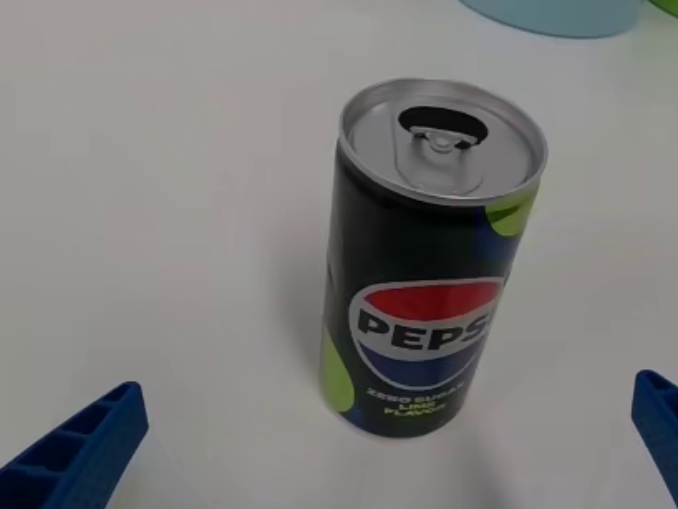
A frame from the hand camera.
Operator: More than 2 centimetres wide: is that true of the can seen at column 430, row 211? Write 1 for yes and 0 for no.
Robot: 1
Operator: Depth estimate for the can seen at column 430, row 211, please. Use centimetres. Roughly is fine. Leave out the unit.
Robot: 14
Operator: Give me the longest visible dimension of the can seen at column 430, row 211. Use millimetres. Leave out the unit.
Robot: 107
